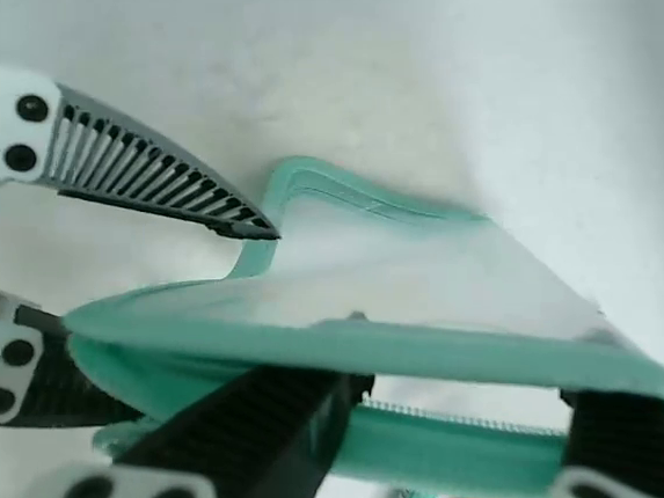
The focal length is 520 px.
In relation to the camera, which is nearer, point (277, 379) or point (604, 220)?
point (277, 379)

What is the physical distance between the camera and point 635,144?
0.853ft

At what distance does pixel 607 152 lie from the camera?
259 mm

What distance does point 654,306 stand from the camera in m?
0.281

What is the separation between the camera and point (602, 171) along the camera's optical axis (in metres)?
0.261

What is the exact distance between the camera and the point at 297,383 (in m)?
0.100

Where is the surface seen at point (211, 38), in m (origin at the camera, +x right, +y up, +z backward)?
(-0.052, 0.090, -0.226)

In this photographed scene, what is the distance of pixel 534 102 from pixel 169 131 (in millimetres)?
171

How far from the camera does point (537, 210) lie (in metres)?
0.261

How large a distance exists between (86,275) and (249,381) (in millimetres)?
173

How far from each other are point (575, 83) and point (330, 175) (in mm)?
126

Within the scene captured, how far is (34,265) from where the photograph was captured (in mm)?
239

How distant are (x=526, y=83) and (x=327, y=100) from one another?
0.314 ft

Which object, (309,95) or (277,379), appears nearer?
(277,379)

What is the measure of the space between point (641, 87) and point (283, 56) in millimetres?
176

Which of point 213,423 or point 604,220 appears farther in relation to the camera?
point 604,220

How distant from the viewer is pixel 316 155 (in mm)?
245

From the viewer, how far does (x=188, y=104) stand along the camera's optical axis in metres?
0.232

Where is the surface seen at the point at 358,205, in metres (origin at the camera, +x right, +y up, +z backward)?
(0.013, 0.021, -0.254)

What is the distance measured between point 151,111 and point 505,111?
0.163 metres

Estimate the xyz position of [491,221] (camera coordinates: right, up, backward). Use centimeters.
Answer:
(8.1, 1.4, -26.4)
